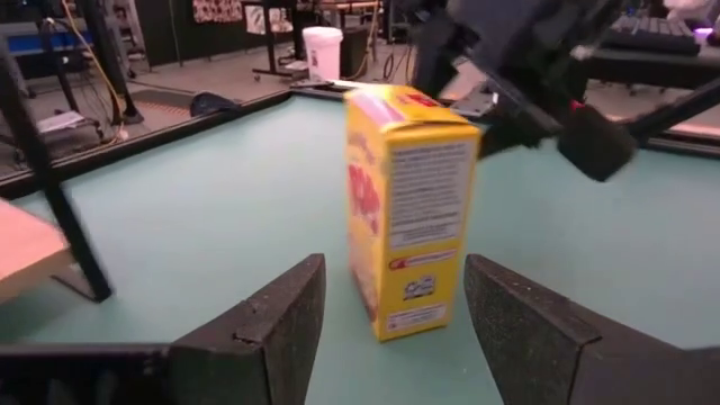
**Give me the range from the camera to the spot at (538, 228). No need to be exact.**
30 cm.

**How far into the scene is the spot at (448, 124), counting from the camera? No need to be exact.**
15 cm.

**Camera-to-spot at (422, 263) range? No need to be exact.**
18 cm.

